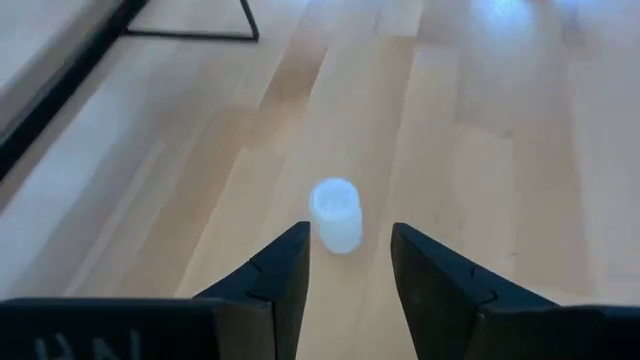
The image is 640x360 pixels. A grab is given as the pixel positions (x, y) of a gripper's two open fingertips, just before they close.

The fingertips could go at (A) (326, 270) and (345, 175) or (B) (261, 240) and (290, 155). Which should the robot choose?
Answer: A

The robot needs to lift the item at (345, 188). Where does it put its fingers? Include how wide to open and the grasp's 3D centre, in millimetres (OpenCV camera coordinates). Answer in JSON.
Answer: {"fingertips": [[302, 228], [375, 211]], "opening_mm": 52, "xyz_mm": [11, 26, 225]}

